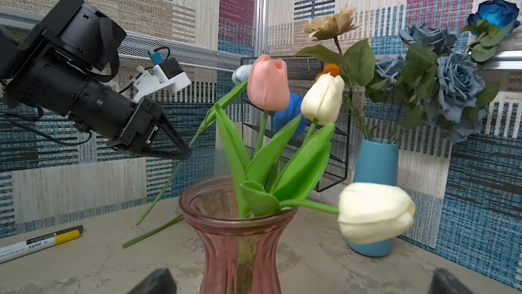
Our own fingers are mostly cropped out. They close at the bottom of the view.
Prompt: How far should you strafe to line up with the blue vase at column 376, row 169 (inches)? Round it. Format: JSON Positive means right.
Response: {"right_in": 6}

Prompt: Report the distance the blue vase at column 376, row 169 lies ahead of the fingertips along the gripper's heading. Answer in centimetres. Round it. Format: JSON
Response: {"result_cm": 36}

